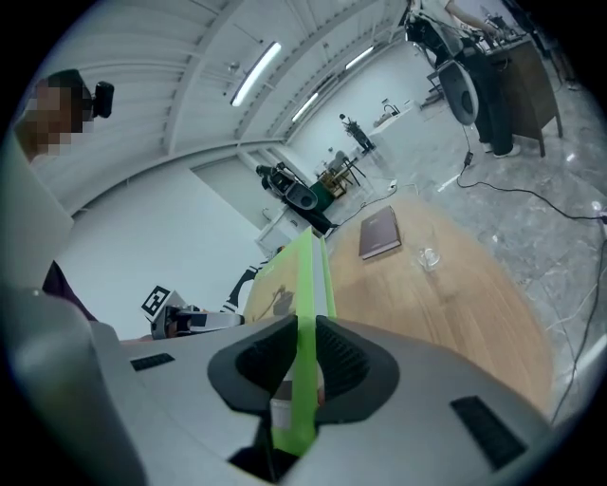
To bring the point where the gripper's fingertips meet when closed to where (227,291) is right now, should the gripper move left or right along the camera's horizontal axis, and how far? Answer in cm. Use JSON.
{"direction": "left", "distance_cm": 95.1}

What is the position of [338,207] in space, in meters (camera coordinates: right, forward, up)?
(0.650, 2.946, 0.803)

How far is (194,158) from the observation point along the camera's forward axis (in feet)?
6.60

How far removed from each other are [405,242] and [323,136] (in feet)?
19.70

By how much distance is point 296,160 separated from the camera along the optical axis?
491.2 cm

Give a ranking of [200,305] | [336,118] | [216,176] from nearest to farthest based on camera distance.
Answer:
1. [200,305]
2. [216,176]
3. [336,118]

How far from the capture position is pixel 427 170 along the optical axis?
4.186ft

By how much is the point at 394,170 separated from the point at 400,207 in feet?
6.59

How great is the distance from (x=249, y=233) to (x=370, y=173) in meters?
2.73

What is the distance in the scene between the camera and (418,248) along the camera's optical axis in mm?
381

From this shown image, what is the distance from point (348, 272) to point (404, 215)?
334 millimetres

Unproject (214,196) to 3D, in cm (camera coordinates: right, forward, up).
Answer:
(-150.3, 202.6, 78.5)

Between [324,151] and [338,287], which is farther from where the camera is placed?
[324,151]

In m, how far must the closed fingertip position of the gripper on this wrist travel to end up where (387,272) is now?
0.42

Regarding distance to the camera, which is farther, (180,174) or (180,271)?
(180,174)

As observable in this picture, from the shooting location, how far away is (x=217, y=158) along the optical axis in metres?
2.60

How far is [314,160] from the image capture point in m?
5.33

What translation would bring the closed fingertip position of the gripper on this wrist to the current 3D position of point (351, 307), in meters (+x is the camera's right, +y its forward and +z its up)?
(0.156, 0.347, -0.157)

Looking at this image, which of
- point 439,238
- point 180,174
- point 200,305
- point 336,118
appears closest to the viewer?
point 439,238

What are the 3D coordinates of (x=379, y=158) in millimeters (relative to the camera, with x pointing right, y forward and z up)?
(1763, 2962, 2128)

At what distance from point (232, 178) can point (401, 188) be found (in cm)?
314.5

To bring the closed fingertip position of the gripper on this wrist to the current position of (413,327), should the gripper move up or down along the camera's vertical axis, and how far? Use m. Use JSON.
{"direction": "down", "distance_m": 0.138}

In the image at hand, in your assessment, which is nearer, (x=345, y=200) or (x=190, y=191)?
(x=190, y=191)

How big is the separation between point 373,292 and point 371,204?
1735mm

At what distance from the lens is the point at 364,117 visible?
4118mm

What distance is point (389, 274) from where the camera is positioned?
16.36 inches

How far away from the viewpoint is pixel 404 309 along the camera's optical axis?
30.6cm
